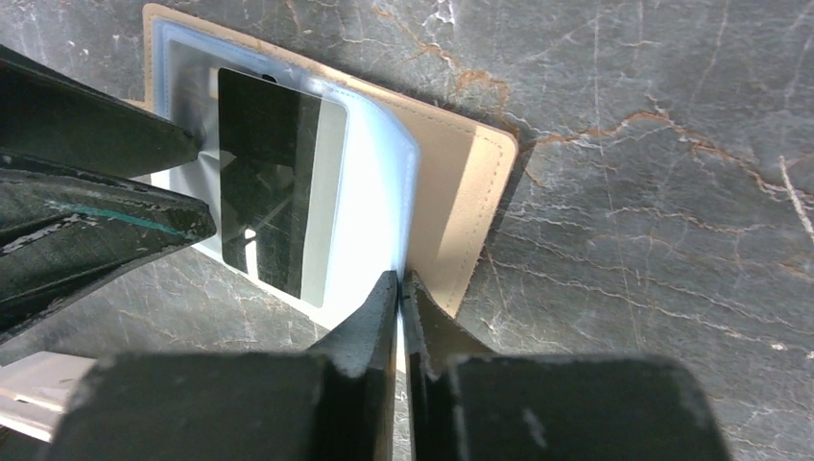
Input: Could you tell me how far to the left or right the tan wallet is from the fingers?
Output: 0.8 inches to the right
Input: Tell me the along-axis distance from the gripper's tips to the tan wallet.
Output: ~0.7 inches
